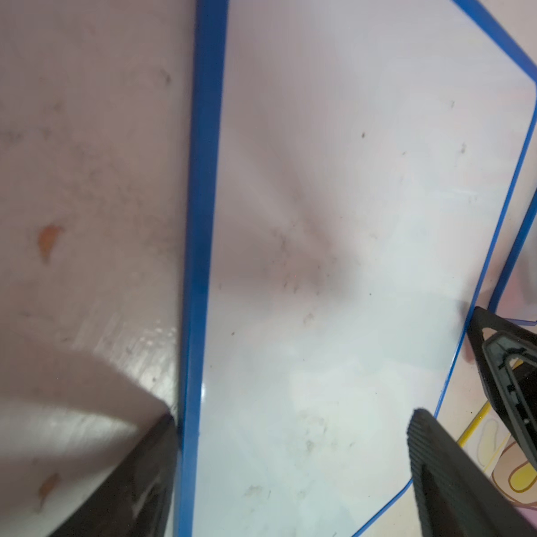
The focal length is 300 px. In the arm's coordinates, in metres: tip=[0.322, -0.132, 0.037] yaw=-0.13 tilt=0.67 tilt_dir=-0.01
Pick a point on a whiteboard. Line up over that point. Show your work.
Whiteboard: at (381, 107)
Going straight down, the gripper lands at: (246, 389)
Error right in the picture ≈ 0.055 m
Error up in the picture ≈ 0.090 m
Picture right, in the arm's axes = (cos(yaw), sin(yaw)) = (cos(-0.13), sin(-0.13)) = (0.992, -0.130)
Picture up, in the arm's axes = (-sin(yaw), cos(yaw)) = (0.130, 0.992)
Move = error right × picture right + error up × picture up = 0.055 × (0.992, -0.130) + 0.090 × (0.130, 0.992) = (0.066, 0.082) m
Target = tip + move = (0.322, -0.132) + (0.066, 0.082) = (0.388, -0.050) m
Distance to move = √(0.066² + 0.082²) = 0.105 m
Lined up before the move (within 0.02 m)? 0.105 ≥ 0.02, so no
